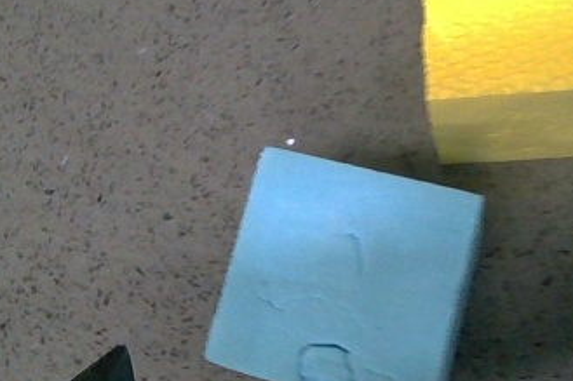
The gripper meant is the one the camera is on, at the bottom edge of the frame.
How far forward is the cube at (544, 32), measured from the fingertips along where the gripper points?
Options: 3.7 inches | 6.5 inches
3.7 inches

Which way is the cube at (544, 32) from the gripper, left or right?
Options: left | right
right

